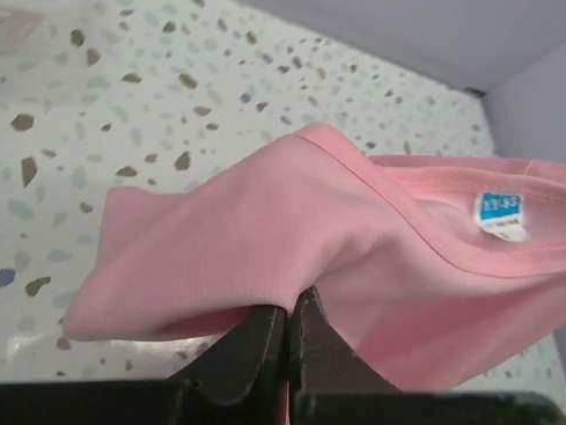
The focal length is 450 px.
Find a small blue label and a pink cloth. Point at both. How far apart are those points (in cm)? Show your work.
Small blue label: pixel (497, 206), depth ≈ 21.7 cm
Pink cloth: pixel (154, 276), depth ≈ 13.8 cm
Difference across the image ≈ 13.8 cm
Depth difference = 21.7 - 13.8 = 7.9 cm
Distance = √(difference across the image² + depth difference²) = √(13.8² + 7.9²) = 15.9 cm
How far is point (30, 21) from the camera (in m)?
0.340
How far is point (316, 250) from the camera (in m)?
0.135
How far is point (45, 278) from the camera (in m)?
0.347
